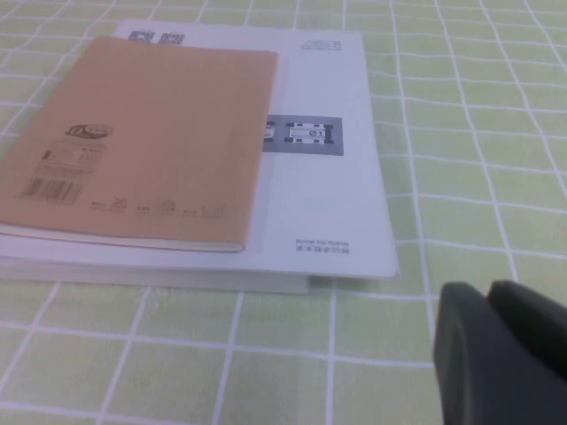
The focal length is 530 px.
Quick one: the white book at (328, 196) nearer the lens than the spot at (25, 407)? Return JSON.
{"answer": false}
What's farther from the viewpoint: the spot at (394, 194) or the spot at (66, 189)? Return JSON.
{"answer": "spot at (394, 194)"}
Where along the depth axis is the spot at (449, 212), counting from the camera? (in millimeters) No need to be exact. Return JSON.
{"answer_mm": 322}
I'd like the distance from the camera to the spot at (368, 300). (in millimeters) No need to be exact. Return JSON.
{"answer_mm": 273}
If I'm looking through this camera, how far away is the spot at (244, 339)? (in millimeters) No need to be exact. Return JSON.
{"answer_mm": 256}
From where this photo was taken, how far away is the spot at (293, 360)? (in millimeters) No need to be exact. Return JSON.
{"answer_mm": 247}
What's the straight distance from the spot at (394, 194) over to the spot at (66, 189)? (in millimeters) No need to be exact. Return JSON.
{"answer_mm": 191}
